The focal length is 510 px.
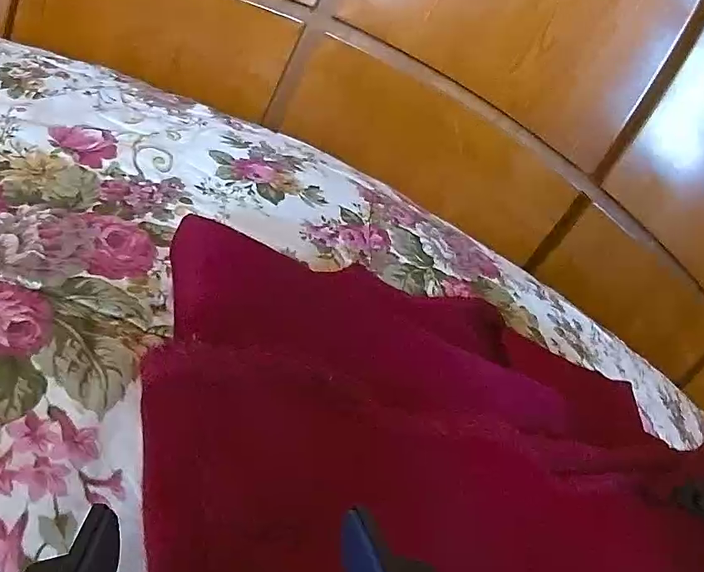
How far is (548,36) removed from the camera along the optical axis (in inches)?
20.84

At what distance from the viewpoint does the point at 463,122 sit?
1.956ft

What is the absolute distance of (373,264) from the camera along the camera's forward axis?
0.41 m

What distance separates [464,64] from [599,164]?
0.693ft

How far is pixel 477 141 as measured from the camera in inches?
23.93

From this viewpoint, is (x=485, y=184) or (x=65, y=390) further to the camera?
(x=485, y=184)

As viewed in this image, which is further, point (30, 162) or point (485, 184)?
point (485, 184)

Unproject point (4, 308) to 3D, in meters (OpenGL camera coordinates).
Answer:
(-0.155, -0.004, -0.194)

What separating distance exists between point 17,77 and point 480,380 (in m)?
0.44

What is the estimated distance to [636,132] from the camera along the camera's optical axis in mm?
573

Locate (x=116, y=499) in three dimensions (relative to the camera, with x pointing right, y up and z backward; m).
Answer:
(-0.081, -0.073, -0.154)

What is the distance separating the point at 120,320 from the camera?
0.23 m

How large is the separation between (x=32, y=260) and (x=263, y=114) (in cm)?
42.6

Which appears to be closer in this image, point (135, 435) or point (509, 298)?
point (135, 435)

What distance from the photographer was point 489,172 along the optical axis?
626mm

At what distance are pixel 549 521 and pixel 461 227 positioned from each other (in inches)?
18.69

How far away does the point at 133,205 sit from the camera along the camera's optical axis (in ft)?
1.03

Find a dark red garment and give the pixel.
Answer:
(400, 500)
